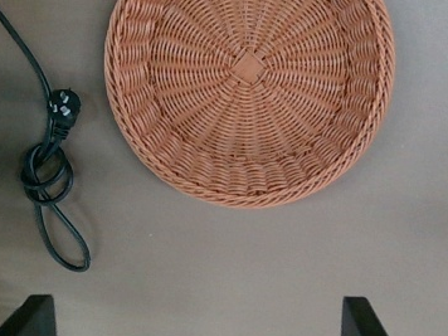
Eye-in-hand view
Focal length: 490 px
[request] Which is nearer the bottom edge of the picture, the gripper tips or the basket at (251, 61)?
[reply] the gripper tips
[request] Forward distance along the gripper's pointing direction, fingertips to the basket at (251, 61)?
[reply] 15.1 in
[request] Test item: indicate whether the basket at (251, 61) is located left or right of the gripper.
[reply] right
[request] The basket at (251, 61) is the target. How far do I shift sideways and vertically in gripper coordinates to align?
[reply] right 1.1 in, up 3.3 in
